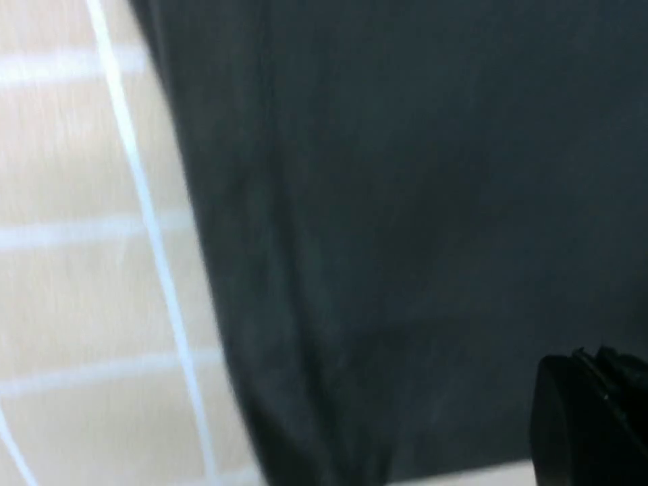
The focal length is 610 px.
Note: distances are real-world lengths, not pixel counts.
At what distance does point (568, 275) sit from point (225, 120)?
93 mm

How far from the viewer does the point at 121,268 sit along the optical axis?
0.482 feet

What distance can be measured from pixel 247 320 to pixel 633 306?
0.330ft

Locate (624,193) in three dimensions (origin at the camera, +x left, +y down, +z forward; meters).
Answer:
(-0.073, -0.012, 0.145)

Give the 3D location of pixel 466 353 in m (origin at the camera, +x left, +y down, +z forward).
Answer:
(-0.038, 0.029, 0.160)

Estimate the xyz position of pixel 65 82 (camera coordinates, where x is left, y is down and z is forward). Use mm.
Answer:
(54, -34, 132)

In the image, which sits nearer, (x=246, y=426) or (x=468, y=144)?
(x=468, y=144)

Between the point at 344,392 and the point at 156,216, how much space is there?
67 millimetres

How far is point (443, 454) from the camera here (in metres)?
0.173

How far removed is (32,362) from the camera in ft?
0.508

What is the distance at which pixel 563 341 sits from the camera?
0.160m

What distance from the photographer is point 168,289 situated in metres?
0.149

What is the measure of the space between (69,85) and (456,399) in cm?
12.3

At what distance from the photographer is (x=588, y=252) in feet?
0.495

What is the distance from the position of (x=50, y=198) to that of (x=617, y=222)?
0.134 meters

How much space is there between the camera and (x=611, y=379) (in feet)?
0.327

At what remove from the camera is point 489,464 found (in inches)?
6.87

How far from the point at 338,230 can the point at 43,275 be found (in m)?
0.070

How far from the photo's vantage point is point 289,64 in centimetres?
13.2

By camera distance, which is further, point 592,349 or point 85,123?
point 592,349
